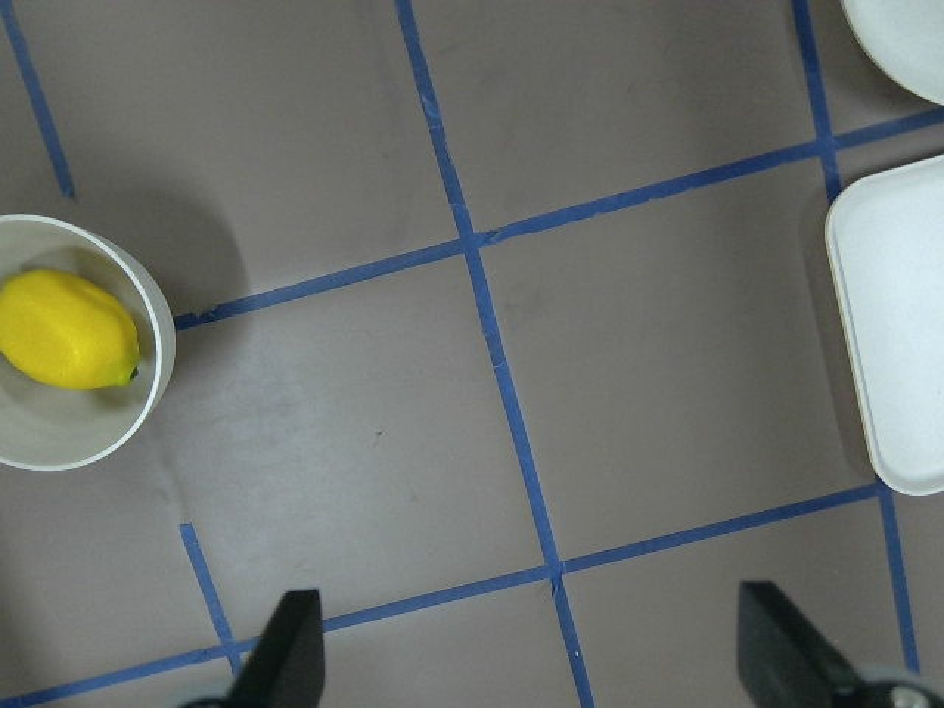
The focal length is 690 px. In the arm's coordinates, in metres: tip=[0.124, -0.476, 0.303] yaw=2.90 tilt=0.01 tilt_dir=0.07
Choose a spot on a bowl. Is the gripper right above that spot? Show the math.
Bowl: pixel (53, 428)
Spot straight below the gripper: (500, 385)
Offset right in the picture ≈ -0.292 m
Offset up in the picture ≈ -0.016 m
Picture right, in the arm's axes = (cos(yaw), sin(yaw)) = (cos(2.90), sin(2.90)) = (-0.971, 0.239)
Picture up, in the arm's axes = (-sin(yaw), cos(yaw)) = (-0.239, -0.971)
Move = offset right * picture right + offset up * picture up = -0.292 * (-0.971, 0.239) + (-0.016) * (-0.239, -0.971) = (0.287, -0.054) m
New position = tip + move = (0.124, -0.476) + (0.287, -0.054) = (0.411, -0.530) m
Distance to move = sqrt(0.287^2 + (-0.054)^2) = 0.292 m
Lined up (within 0.02 m)? 0.292 >= 0.02, so no
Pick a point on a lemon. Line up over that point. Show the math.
Lemon: pixel (67, 332)
Spot straight below the gripper: (500, 385)
Offset right in the picture ≈ -0.259 m
Offset up in the picture ≈ 0.048 m
Picture right, in the arm's axes = (cos(yaw), sin(yaw)) = (cos(2.90), sin(2.90)) = (-0.971, 0.239)
Picture up, in the arm's axes = (-sin(yaw), cos(yaw)) = (-0.239, -0.971)
Move = offset right * picture right + offset up * picture up = -0.259 * (-0.971, 0.239) + 0.048 * (-0.239, -0.971) = (0.240, -0.109) m
New position = tip + move = (0.124, -0.476) + (0.240, -0.109) = (0.364, -0.585) m
Distance to move = sqrt(0.240^2 + (-0.109)^2) = 0.264 m
Lined up before the move (within 0.02 m)? 0.264 >= 0.02, so no
